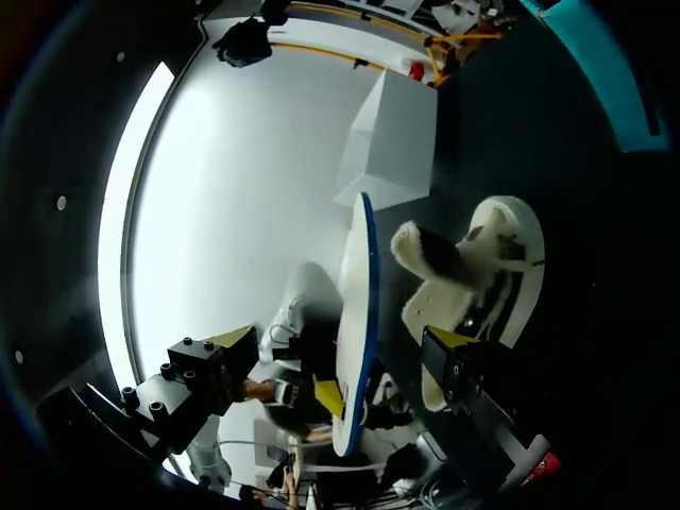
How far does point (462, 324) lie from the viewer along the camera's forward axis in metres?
0.162

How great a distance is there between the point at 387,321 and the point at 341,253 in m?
1.174

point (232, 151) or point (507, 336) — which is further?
point (232, 151)

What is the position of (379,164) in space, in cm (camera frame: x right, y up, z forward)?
(7.2, 16.4, 39.5)

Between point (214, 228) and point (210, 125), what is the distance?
2.791 ft

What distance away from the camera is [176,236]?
1.405 metres

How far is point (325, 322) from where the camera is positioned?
0.294m

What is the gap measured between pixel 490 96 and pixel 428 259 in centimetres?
32.9

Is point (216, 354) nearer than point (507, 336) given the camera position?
Yes

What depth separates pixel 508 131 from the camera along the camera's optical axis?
0.213 metres

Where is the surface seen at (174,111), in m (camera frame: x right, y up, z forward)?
(-1.460, 1.235, 1.265)

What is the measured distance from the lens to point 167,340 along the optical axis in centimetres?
142.2

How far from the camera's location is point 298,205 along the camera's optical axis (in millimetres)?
1557

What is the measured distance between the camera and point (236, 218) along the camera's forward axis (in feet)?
4.873

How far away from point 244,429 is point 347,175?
2686 mm

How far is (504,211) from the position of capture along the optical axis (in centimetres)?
16.9

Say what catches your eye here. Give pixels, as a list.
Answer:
- insole (356,309)

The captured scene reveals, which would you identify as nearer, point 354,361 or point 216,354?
point 216,354
